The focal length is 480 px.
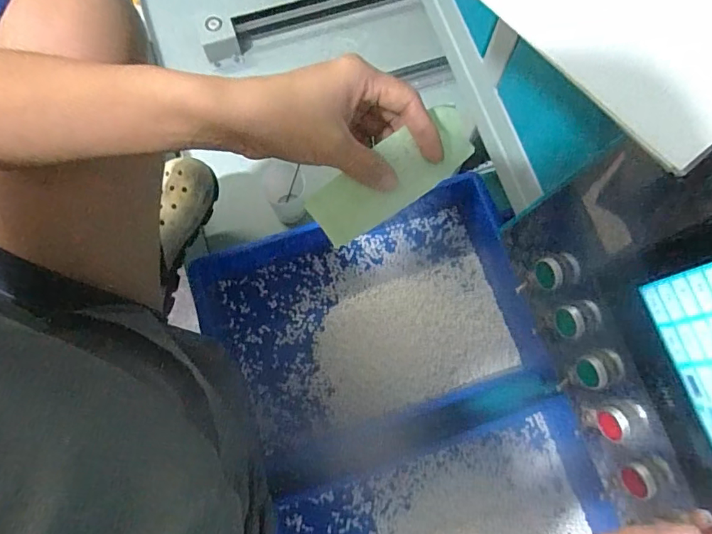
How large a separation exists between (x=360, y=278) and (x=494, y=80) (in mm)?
312

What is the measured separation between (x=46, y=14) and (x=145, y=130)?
0.165 meters

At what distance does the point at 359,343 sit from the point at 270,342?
0.411 ft

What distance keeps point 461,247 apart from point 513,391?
0.213m

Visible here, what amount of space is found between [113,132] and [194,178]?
35.4 centimetres

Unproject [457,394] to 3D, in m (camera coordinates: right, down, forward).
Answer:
(0.136, 0.171, 0.648)

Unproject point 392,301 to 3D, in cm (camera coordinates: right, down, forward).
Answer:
(5.2, 4.9, 69.0)

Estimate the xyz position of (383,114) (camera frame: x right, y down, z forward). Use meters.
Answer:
(0.018, -0.102, 0.325)

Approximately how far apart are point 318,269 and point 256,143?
425mm

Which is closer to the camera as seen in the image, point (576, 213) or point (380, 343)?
point (576, 213)

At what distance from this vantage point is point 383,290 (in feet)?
2.280

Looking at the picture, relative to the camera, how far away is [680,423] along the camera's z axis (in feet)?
1.127

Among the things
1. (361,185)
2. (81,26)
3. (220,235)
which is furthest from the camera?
(220,235)

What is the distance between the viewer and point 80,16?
0.364m

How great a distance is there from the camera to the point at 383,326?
26.45 inches

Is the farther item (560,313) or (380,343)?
(380,343)

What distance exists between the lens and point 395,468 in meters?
0.632

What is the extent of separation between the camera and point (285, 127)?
0.898 feet

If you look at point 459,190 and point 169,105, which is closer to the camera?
point 169,105

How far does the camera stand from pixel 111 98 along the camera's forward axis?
284 mm

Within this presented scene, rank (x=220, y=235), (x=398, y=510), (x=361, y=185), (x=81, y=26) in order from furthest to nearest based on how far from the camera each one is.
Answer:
(x=220, y=235) → (x=398, y=510) → (x=81, y=26) → (x=361, y=185)

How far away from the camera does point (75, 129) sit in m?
0.293

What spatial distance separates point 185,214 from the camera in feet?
2.136
